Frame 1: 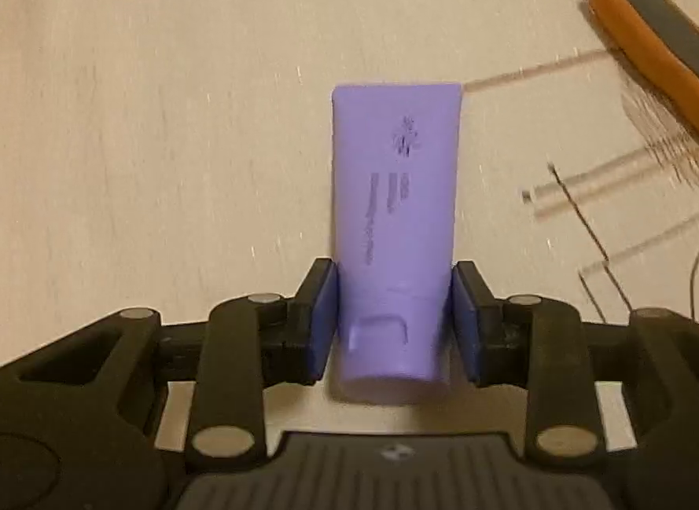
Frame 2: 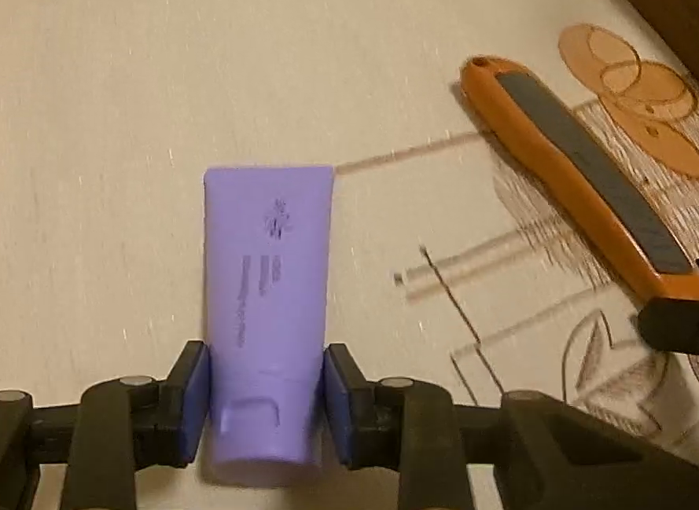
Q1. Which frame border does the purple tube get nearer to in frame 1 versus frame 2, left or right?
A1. right

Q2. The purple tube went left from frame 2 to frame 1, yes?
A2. no

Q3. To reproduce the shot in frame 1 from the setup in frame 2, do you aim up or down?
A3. down

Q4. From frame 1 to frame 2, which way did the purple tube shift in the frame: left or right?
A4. left

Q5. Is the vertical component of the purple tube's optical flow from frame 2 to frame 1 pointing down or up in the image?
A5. up

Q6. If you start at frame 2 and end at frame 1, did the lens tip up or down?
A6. down

